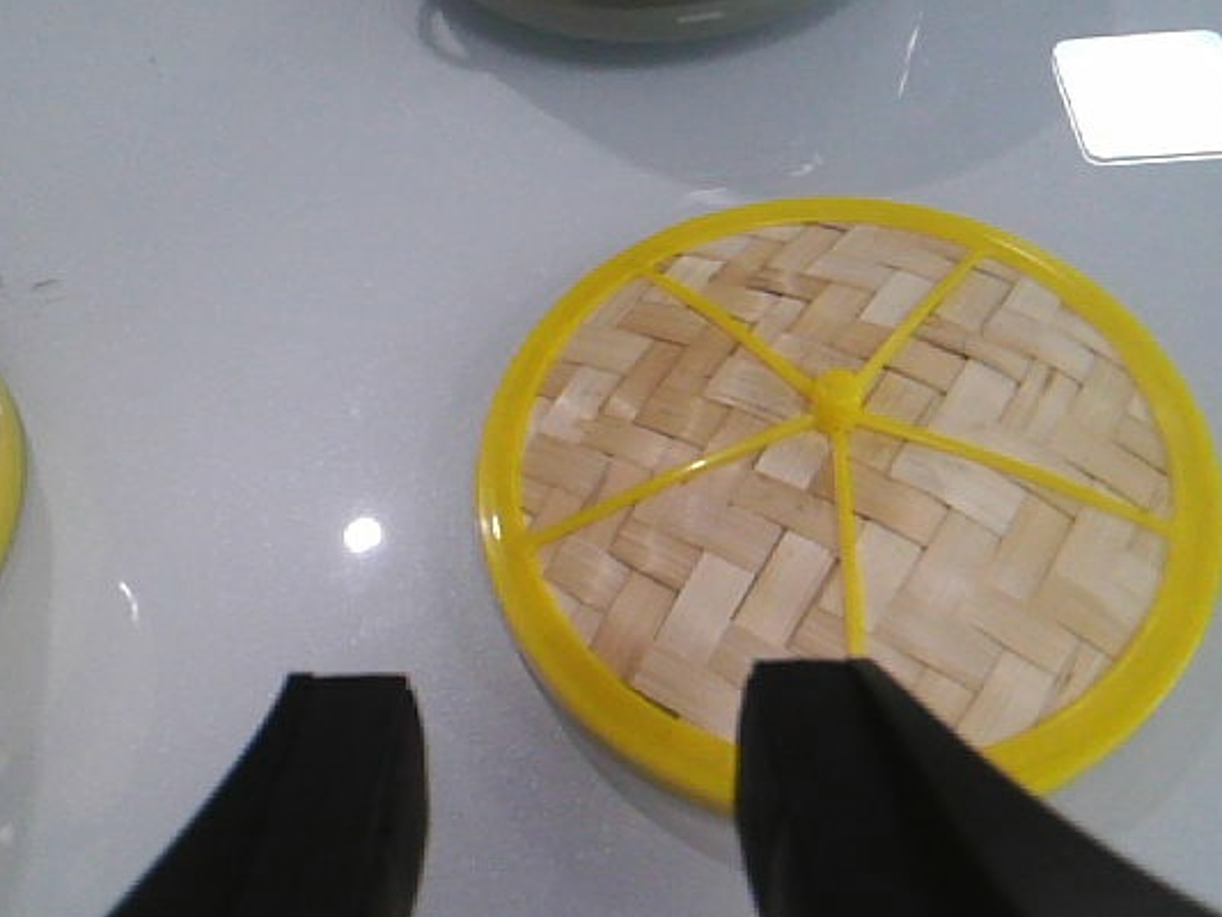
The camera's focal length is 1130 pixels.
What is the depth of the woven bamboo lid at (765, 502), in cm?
33.2
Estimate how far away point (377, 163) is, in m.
0.469
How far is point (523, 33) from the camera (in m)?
0.508
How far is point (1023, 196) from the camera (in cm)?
42.5
